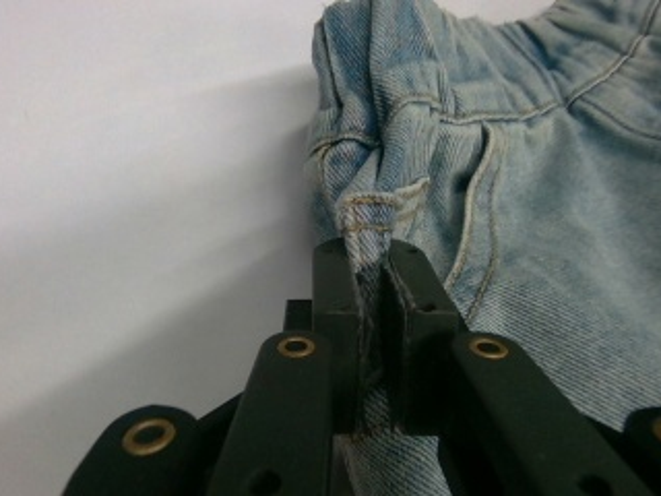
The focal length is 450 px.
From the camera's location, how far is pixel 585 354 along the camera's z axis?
0.435 feet

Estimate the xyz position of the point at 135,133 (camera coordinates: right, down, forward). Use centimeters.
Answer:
(-6.2, -3.6, 14.1)

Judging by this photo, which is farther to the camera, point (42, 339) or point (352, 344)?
point (42, 339)

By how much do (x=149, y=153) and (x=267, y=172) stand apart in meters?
0.04

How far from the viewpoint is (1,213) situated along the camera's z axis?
0.385 ft

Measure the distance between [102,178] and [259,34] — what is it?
89mm

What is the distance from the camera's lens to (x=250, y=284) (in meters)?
0.13

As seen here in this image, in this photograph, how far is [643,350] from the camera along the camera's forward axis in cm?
14.0

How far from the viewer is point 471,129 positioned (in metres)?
0.17

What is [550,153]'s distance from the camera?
0.597 feet

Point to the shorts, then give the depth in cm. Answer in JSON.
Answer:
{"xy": [589, 207], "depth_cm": 17.6}

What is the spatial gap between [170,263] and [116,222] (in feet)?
0.06

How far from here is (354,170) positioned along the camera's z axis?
0.402 ft

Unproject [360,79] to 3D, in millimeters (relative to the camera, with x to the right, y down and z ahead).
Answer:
(9, -53, 141)

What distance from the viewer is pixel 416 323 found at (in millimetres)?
79

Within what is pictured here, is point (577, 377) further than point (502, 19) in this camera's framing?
No

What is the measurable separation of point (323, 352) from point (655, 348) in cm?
12.8
